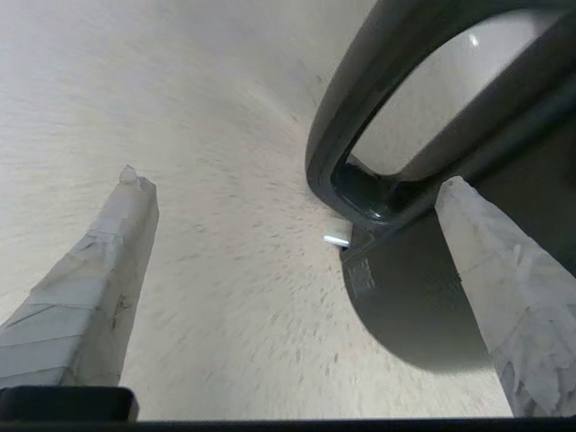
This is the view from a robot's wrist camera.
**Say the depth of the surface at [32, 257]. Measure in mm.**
219 millimetres

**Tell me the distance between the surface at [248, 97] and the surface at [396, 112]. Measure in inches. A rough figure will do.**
5 inches

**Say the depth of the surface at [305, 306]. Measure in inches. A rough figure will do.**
10 inches

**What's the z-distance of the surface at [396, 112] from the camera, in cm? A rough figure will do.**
32 centimetres

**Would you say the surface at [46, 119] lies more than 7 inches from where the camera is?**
Yes

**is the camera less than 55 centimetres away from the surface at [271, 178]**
Yes

